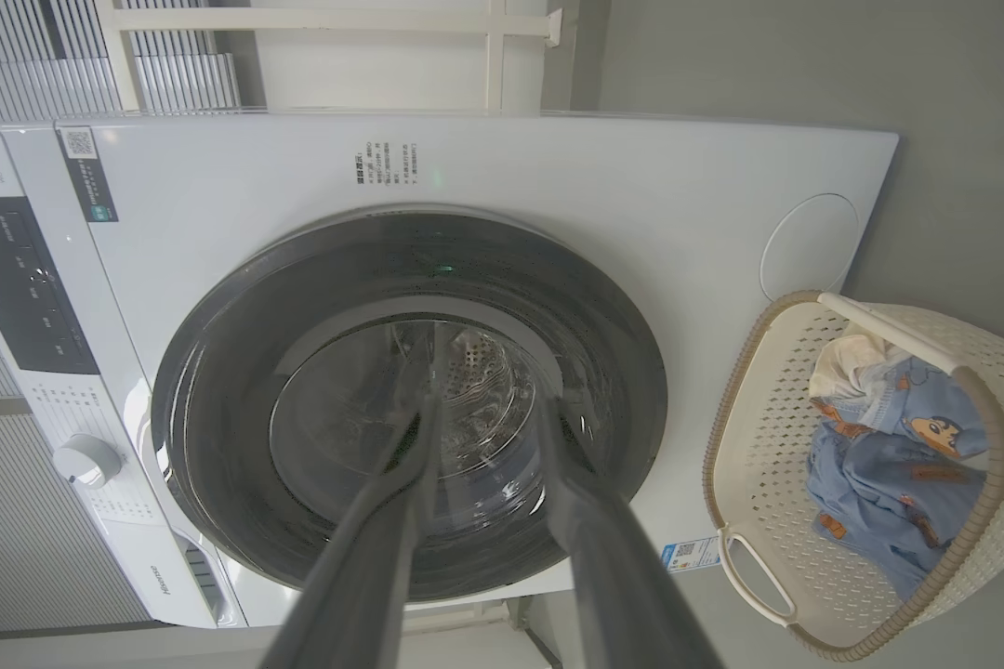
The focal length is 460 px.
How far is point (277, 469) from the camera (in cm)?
45.2
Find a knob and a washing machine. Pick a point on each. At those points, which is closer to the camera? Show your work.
Knob: at (87, 461), depth ≈ 39.1 cm
Washing machine: at (182, 321), depth ≈ 32.7 cm
Comparison: 32.7 < 39.1
Closer: washing machine
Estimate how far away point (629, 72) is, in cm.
85.9
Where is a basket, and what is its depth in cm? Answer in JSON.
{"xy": [847, 616], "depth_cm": 37.9}
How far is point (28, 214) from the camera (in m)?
0.306
